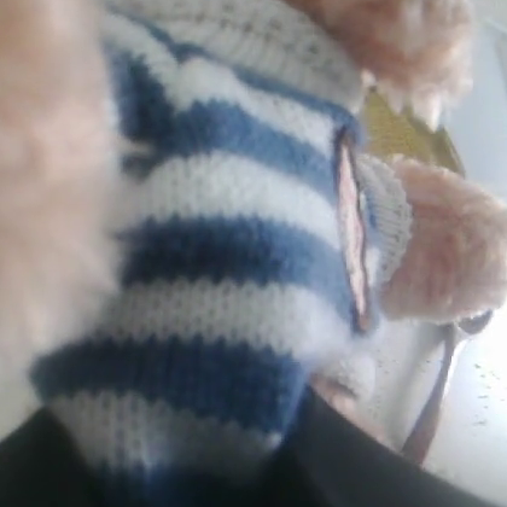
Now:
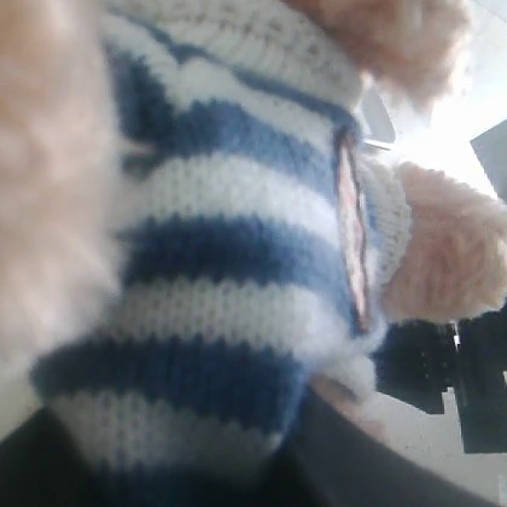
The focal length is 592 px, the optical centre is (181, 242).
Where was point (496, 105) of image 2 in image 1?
out of view
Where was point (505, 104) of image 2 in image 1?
out of view
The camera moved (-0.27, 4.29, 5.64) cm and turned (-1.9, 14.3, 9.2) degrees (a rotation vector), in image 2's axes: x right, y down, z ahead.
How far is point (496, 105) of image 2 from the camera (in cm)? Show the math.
In image 1: out of view, so can't triangulate
Estimated depth ≈ 95.5 cm
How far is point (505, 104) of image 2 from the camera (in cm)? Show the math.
In image 1: out of view, so can't triangulate
Estimated depth ≈ 99.5 cm
